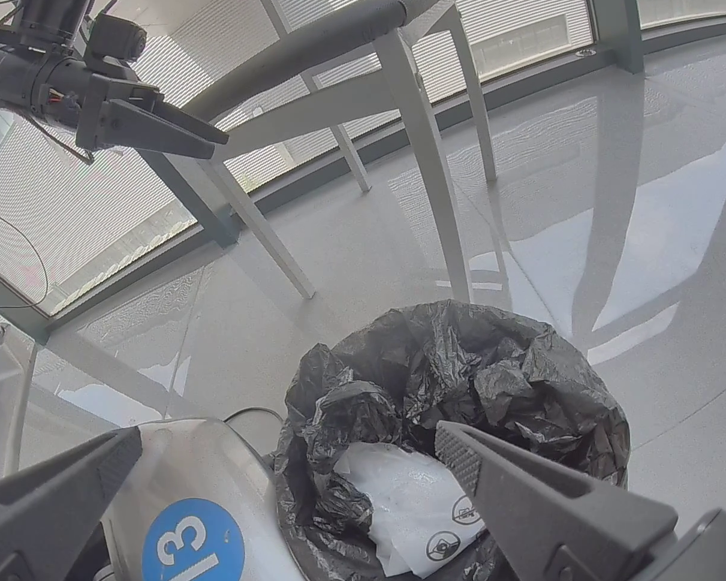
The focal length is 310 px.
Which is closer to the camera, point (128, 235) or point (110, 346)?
point (110, 346)

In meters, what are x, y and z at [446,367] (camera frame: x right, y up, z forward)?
(0.061, -0.055, 0.222)

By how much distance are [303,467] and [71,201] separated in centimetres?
131.7

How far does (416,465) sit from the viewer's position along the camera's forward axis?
0.221 metres

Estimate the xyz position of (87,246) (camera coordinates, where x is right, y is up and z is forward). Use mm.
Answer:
(-1140, 183, 960)

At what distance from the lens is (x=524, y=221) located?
57.7 centimetres

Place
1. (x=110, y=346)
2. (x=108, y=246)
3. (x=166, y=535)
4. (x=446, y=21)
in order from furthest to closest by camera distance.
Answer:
(x=108, y=246) → (x=110, y=346) → (x=446, y=21) → (x=166, y=535)

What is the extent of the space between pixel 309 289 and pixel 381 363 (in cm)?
42.1

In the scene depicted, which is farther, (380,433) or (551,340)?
(380,433)

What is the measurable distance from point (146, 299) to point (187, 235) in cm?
28.0

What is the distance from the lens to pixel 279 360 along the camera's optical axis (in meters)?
0.582

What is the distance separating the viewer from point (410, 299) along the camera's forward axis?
0.570m

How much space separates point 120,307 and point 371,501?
121.4 centimetres

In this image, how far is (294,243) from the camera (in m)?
0.801

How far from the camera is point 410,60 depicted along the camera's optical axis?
0.226 m

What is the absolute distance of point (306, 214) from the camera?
2.846 ft

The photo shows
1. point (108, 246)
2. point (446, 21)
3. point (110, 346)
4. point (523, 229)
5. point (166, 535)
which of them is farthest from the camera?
point (108, 246)

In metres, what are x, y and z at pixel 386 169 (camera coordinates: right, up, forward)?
(0.075, 0.338, 0.857)

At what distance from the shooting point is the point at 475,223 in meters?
0.624

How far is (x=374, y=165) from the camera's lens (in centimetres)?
89.5

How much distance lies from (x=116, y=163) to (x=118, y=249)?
40.6 cm

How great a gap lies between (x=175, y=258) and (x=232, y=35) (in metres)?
0.790

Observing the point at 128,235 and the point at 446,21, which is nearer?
the point at 446,21
